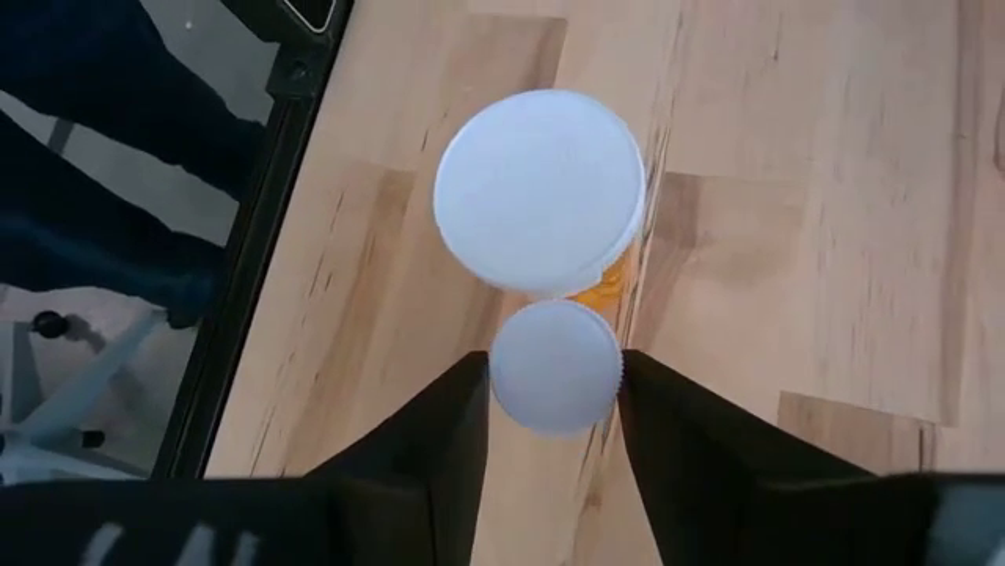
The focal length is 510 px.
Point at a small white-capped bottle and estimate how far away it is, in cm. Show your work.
Location: (553, 365)
Endpoints: (489, 367), (622, 367)
Apparent size = 622 − 489 = 133 px
Physical size ≈ 2.6 cm
Distance from the camera = focal length × physical size / apparent size = 510 × 2.6 / 133 = 10.0 cm
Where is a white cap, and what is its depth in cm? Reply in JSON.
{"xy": [539, 187], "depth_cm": 9.8}
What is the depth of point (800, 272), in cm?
15.1
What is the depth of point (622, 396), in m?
0.100
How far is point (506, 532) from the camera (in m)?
0.154
